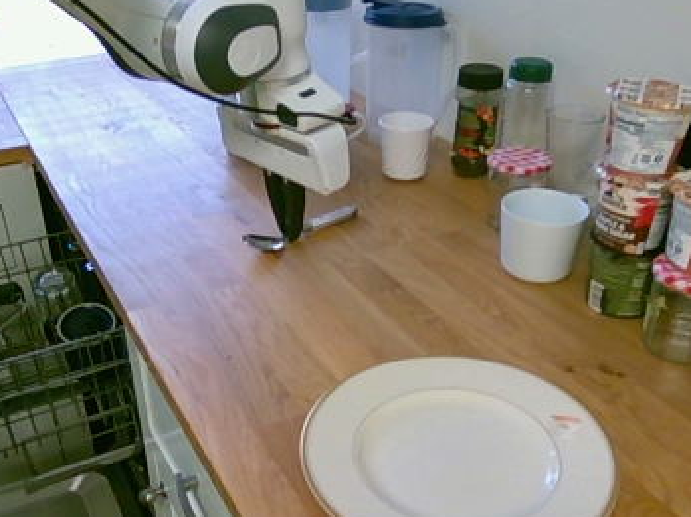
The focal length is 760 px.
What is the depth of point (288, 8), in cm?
77.8
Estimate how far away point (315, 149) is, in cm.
82.1
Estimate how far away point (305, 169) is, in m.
0.861
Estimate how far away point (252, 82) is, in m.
0.757
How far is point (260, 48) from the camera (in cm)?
74.8
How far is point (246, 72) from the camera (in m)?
0.746
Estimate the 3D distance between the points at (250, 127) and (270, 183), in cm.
7.2
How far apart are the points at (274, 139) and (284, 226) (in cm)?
12.7
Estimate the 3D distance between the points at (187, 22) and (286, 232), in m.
0.321
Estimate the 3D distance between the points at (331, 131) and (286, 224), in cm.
17.7
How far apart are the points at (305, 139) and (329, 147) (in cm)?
2.8
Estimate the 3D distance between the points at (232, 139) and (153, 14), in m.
0.224
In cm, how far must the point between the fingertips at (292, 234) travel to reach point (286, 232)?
0.8
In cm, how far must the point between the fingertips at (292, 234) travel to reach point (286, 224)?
1.6
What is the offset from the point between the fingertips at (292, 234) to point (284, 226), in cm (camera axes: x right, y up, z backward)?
-1.0, 0.9, 1.0
